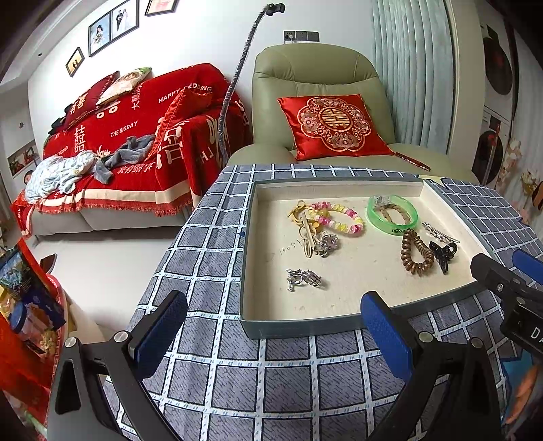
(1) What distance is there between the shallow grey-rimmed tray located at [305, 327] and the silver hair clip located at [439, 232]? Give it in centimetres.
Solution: Estimated: 22.7 centimetres.
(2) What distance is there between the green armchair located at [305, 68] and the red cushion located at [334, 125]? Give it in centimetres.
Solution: Estimated: 43.3 centimetres.
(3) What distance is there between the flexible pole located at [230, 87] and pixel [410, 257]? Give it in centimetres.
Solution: Estimated: 68.2 centimetres.
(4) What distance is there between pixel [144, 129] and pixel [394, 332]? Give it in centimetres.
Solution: Estimated: 163.2 centimetres.
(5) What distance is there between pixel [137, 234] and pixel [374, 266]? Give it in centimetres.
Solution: Estimated: 139.5 centimetres.
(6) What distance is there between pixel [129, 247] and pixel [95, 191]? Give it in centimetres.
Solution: Estimated: 42.2 centimetres.
